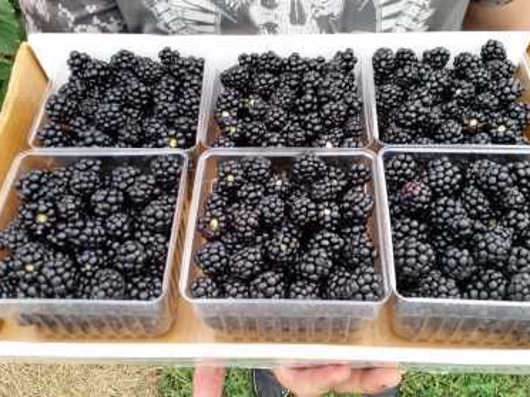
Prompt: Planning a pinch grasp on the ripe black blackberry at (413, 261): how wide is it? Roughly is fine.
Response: A gripper closing on the ripe black blackberry at (413, 261) needs an opening of about 2 cm.

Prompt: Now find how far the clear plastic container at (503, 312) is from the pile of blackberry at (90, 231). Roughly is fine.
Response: The segment joining the pile of blackberry at (90, 231) and the clear plastic container at (503, 312) has a length of 22 cm.

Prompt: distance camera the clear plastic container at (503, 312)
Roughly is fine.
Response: The camera is separated from the clear plastic container at (503, 312) by 45 cm.

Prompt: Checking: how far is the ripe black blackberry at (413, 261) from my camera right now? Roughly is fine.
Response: The distance between the lens and the ripe black blackberry at (413, 261) is 46 cm.

